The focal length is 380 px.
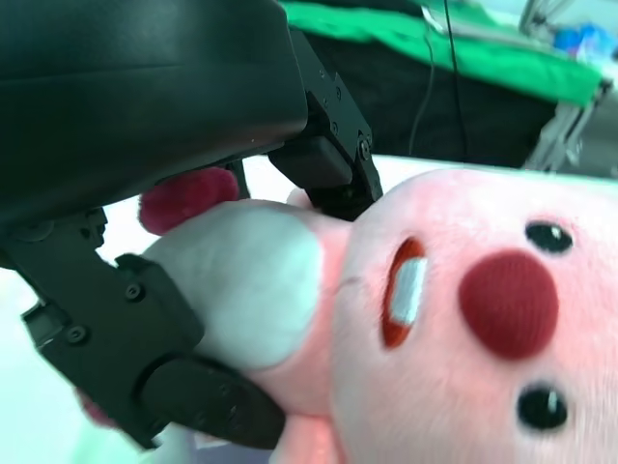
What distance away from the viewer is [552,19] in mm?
1235

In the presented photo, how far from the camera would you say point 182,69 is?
2.51 inches

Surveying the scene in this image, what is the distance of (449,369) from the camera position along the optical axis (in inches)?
2.87

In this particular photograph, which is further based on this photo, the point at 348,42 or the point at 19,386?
the point at 348,42

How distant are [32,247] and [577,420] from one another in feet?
0.322

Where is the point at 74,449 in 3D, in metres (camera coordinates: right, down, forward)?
(-0.123, 0.112, 0.195)

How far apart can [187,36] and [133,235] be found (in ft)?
0.988

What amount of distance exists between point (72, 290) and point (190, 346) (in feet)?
0.089

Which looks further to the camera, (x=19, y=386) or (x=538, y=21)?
(x=538, y=21)

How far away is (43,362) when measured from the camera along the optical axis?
0.227 meters

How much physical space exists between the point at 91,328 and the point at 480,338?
7.5 cm

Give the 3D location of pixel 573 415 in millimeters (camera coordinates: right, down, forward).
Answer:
(44, 31, 64)

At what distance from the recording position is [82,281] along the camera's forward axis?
0.073m

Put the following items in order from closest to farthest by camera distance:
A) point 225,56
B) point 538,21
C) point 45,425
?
point 225,56, point 45,425, point 538,21

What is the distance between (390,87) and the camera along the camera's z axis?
0.723 meters

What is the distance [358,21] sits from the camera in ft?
2.418

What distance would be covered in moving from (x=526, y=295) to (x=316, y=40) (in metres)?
0.699

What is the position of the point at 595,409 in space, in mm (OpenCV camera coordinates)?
(47, 30, 63)

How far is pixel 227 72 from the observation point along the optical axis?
70 millimetres

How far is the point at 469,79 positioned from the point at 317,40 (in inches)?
11.97

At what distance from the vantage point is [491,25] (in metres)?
1.031

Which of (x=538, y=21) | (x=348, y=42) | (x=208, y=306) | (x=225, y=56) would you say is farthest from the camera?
(x=538, y=21)

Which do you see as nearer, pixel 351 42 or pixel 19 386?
pixel 19 386
